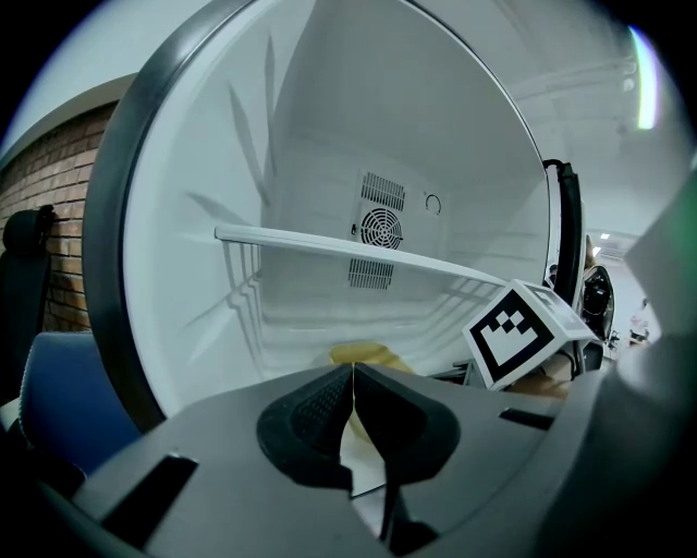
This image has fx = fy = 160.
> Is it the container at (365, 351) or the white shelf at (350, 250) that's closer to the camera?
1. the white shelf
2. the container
1. the white shelf
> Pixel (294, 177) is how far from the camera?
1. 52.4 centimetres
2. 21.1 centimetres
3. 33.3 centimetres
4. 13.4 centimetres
2. 21.1 centimetres
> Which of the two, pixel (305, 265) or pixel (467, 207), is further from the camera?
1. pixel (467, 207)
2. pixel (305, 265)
1. pixel (467, 207)
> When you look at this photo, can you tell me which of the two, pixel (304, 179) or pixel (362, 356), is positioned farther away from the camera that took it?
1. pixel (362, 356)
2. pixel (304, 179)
1. pixel (362, 356)
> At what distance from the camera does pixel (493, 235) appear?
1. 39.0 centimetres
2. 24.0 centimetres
2. 24.0 centimetres
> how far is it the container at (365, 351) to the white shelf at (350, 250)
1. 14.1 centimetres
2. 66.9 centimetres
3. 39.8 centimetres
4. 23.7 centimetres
4. 23.7 centimetres
